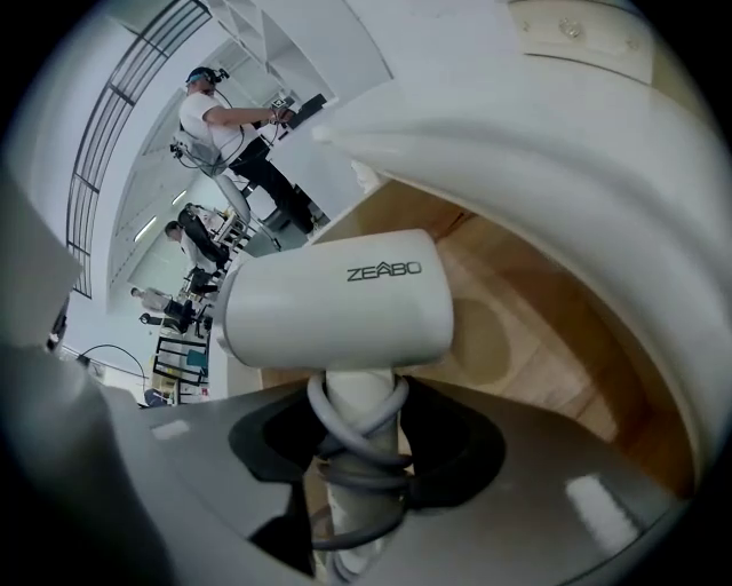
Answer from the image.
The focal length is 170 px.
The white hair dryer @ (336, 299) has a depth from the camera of 7.2 cm.
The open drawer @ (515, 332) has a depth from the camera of 10.7 cm.
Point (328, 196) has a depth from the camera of 77.2 cm.
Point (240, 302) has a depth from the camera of 7.7 cm.
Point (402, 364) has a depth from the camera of 7.8 cm.
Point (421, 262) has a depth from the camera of 7.3 cm.
